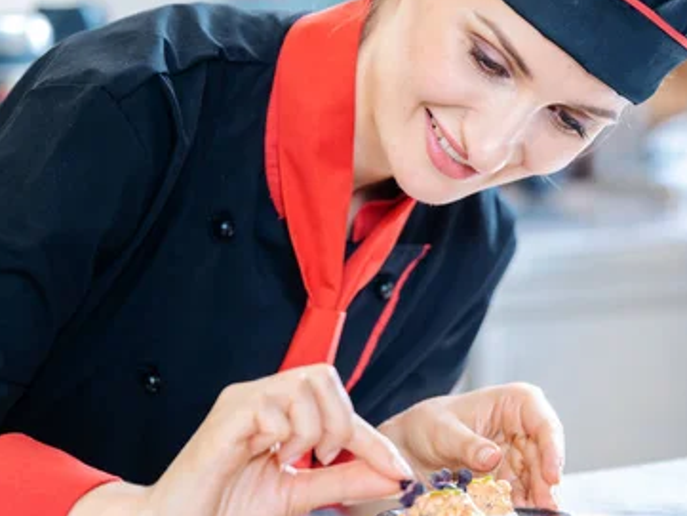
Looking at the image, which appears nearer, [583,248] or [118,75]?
[118,75]

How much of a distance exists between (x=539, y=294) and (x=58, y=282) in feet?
6.59

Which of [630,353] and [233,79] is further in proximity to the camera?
[630,353]

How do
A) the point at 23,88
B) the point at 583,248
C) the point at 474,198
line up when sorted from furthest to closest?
1. the point at 583,248
2. the point at 474,198
3. the point at 23,88

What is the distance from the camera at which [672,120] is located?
4.12 m

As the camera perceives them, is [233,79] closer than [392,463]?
No

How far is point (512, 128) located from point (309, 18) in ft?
1.03

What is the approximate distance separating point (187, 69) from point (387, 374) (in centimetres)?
43

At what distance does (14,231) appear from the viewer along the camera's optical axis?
4.07ft

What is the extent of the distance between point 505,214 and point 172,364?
17.4 inches

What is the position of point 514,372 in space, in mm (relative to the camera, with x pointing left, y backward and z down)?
(-335, -3216, 223)

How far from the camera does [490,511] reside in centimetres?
127

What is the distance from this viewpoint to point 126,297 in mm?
1442

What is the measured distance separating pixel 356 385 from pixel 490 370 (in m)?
1.49

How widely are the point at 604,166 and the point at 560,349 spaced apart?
85 cm

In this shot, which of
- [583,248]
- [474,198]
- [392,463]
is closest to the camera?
[392,463]

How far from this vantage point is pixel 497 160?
132 cm

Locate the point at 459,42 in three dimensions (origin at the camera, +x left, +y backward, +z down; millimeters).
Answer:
(-91, -1300, -169)

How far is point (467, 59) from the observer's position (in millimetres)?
1295

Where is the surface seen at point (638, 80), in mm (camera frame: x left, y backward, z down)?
(-234, -1310, -140)

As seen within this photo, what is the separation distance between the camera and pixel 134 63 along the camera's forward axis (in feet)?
4.41

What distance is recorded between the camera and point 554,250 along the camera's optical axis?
3152 mm

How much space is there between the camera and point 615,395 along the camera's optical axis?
337cm
